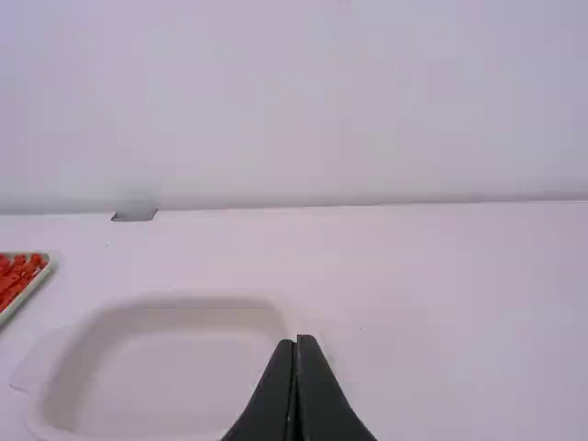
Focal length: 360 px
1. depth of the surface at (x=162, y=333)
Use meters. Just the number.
0.351
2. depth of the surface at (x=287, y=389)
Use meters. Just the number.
0.066
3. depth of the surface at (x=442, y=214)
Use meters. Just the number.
0.554
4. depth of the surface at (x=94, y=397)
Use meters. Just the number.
0.295
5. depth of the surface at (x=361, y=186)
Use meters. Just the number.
0.590
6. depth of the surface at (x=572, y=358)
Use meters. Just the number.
0.320
